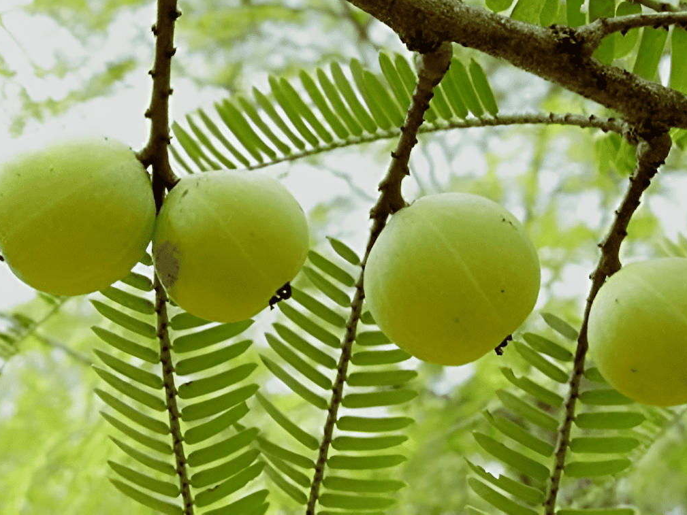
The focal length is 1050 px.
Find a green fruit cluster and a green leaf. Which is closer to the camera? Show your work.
Green fruit cluster: at (118, 220), depth ≈ 17.8 cm
Green leaf: at (208, 335), depth ≈ 21.4 cm
Comparison: 17.8 < 21.4
Closer to the camera: green fruit cluster
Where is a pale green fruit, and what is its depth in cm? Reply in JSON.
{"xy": [452, 277], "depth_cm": 18.0}
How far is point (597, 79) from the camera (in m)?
0.19
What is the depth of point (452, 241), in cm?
18.3
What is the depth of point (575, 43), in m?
0.19
